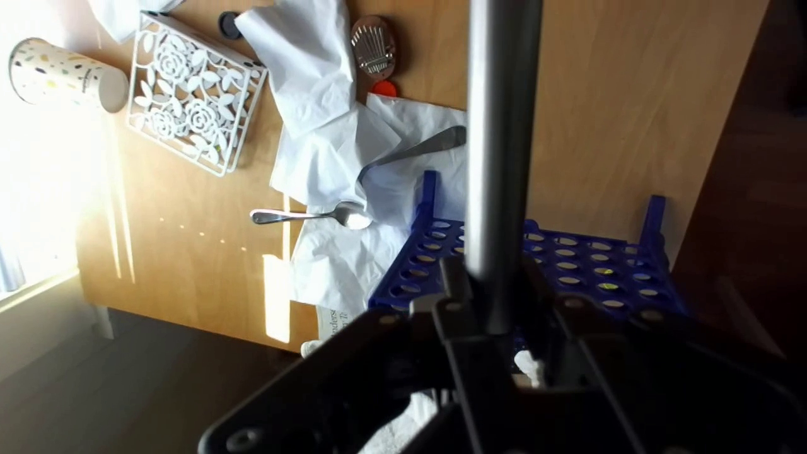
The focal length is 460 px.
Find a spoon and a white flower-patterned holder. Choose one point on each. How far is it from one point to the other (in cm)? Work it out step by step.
Spoon: pixel (347, 216), depth ≈ 62.0 cm
White flower-patterned holder: pixel (200, 118), depth ≈ 59.7 cm
Difference in the image plane ≈ 22.6 cm
Depth difference = 62.0 - 59.7 = 2.3 cm
Straight-line distance = √(difference in the image plane² + depth difference²) = √(22.6² + 2.3²) = 22.7 cm
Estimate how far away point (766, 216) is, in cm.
120.4
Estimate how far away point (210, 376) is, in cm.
127.9
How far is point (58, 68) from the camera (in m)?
0.58
